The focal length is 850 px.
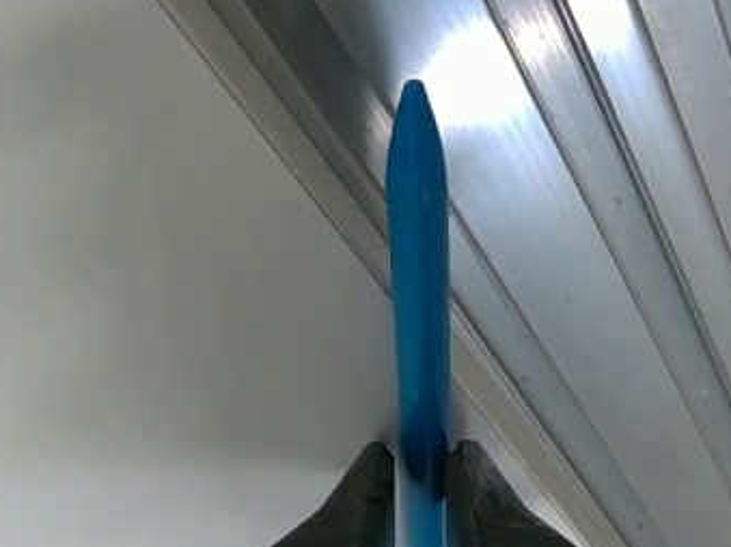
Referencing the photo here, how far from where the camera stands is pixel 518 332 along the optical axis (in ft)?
0.52

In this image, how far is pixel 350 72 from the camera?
125 millimetres

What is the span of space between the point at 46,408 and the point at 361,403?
0.05 meters

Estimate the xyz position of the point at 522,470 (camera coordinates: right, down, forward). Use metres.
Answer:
(0.030, 0.038, 0.159)

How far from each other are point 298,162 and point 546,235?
5.1 cm

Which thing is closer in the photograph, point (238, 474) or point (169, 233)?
point (169, 233)

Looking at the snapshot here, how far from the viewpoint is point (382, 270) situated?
0.420 ft

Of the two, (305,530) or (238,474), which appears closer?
(305,530)

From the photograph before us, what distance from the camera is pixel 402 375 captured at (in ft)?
0.42

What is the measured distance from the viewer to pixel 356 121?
12.9 centimetres

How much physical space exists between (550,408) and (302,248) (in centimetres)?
7.4

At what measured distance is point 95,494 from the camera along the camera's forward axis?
146mm

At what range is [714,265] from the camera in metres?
0.16

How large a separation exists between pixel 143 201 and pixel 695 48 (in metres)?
0.10

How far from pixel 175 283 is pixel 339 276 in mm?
23

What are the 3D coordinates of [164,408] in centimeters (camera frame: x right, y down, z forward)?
(-3.2, 2.2, 13.7)

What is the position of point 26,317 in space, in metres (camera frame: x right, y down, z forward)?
(-0.048, 0.006, 0.124)

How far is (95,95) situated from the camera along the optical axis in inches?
4.19

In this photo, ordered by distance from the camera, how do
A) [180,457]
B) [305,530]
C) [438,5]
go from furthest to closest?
[180,457] → [438,5] → [305,530]

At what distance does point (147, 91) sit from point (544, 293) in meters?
0.08

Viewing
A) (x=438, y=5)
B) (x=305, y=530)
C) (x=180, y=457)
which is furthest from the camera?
(x=180, y=457)

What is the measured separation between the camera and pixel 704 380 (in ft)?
0.57

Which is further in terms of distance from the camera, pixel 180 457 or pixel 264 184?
pixel 180 457
